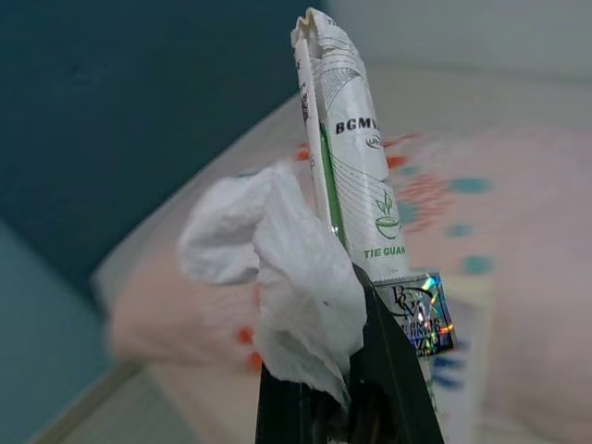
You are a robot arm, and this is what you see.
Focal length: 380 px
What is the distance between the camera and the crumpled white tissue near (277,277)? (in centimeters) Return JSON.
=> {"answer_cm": 6.8}
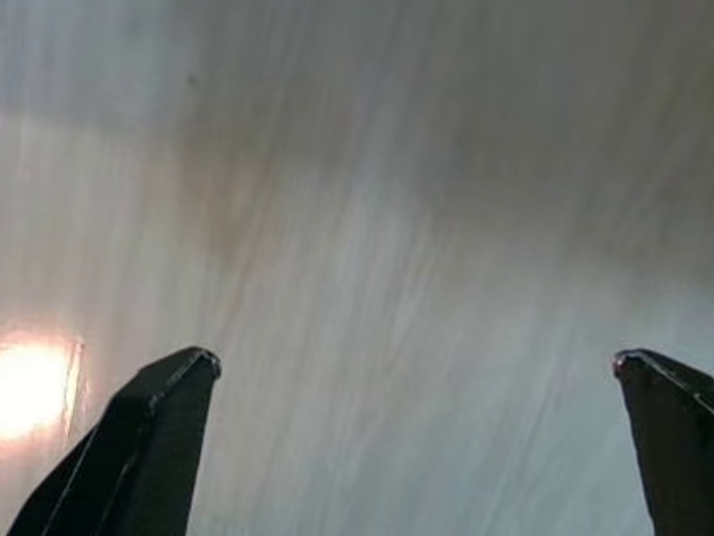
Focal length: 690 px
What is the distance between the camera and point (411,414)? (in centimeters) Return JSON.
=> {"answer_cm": 39.0}
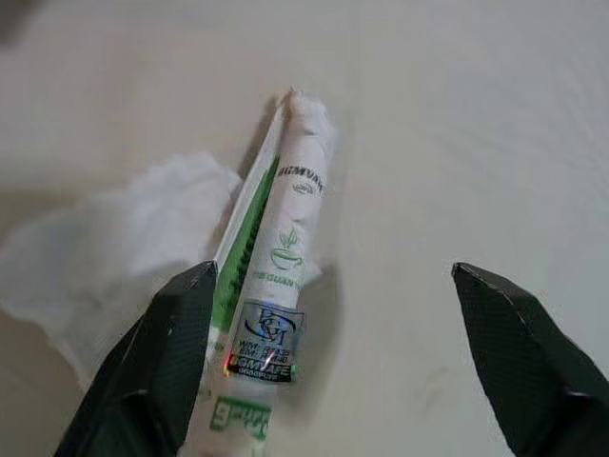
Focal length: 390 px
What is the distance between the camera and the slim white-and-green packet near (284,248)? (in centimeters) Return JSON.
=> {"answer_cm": 13.0}
